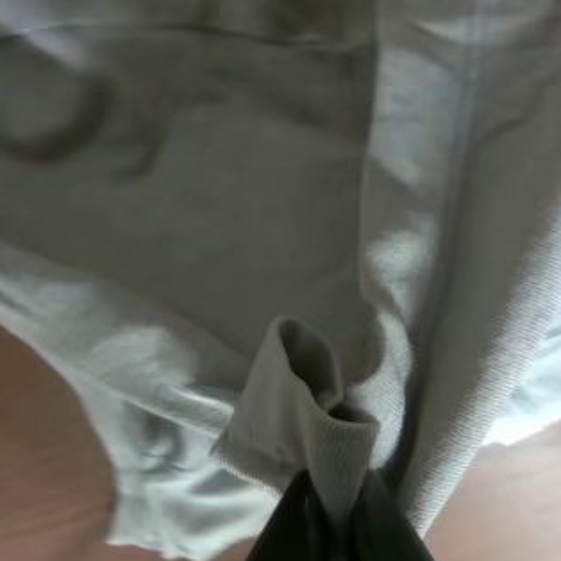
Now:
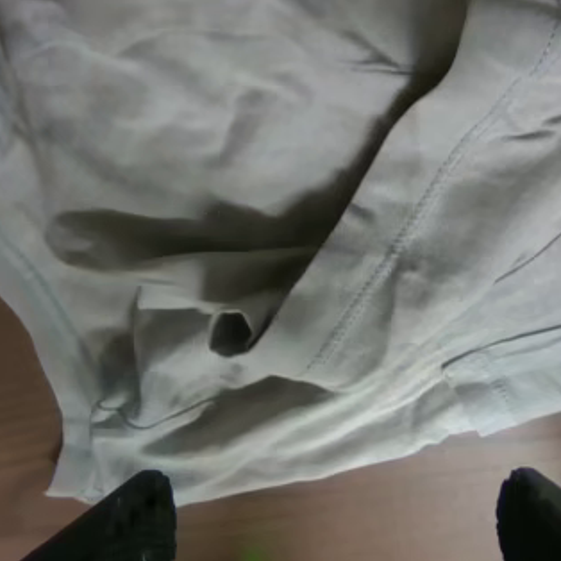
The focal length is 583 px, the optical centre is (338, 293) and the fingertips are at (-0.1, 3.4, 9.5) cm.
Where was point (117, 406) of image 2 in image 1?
[162, 452]
